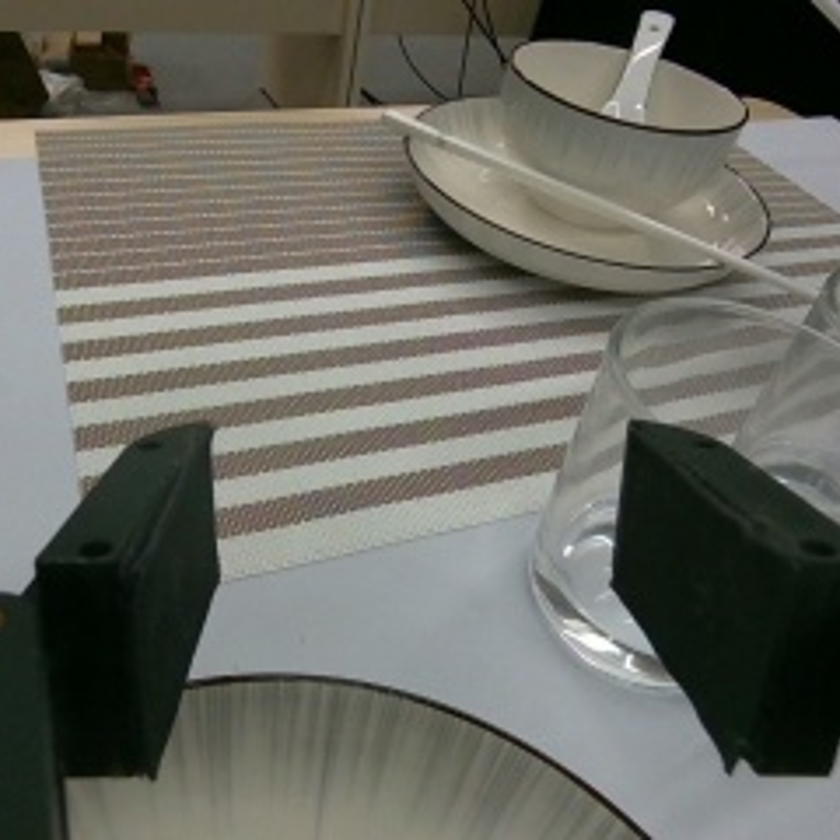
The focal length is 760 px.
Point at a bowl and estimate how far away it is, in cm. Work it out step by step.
Position in the image: (649, 162)
Edge pixels: (505, 75), (722, 164)
Apparent span = sqrt((722 - 505)**2 + (164 - 75)**2) = 235 px
True span ~ 10.5 cm
Depth = focal length * true span / apparent span = 760 * 10.5 / 235 = 34.0 cm
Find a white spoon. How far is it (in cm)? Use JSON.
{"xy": [631, 78], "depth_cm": 38.9}
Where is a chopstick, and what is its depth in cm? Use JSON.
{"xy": [589, 201], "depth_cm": 33.7}
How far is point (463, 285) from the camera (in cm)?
34.5
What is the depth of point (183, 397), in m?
0.27
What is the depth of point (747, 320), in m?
0.20
